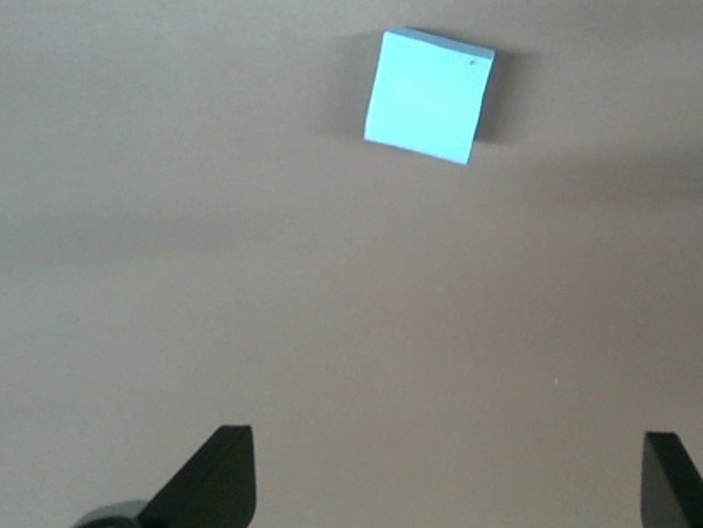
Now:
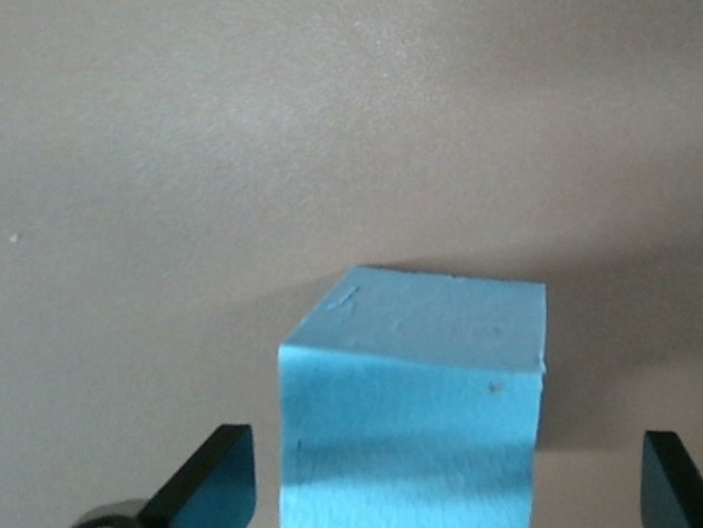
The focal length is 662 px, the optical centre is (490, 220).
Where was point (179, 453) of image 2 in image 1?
[290, 119]
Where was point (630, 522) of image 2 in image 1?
[516, 185]
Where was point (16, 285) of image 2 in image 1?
[220, 12]
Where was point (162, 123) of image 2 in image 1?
out of view
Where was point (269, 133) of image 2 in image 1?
out of view
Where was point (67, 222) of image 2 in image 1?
out of view
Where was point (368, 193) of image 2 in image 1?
out of view
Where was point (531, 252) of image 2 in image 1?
[490, 36]
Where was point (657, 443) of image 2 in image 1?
on the gripper
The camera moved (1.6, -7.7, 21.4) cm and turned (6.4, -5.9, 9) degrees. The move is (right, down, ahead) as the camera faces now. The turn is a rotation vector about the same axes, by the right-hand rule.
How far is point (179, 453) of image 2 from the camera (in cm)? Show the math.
Same point in image 1: (290, 119)
Lens distortion: small
Corrected for the turn = (290, 119) rotated by (-6.4, 5.9, -9) degrees = (356, 221)
Parallax in y = 221 - 453 = -232 px
Pixels from centre = 221 - 220 = 1 px
Depth = (focal length * move down - pixels from centre * move ahead) / parallax = (662 * (-7.7) - 1 * 21.4) / (-232) = (-5097.4 - 21.4) / (-232) = -5118.8 / (-232) = 22.1 cm
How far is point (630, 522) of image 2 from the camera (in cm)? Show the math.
Same point in image 1: (516, 185)
Lens distortion: small
Corrected for the turn = (516, 185) rotated by (-6.4, 5.9, -9) degrees = (585, 250)
Parallax in y = 250 - 522 = -272 px
Pixels from centre = 250 - 220 = 30 px
Depth = (focal length * move down - pixels from centre * move ahead) / parallax = (662 * (-7.7) - 30 * 21.4) / (-272) = (-5097.4 - 642) / (-272) = -5739.4 / (-272) = 21.1 cm
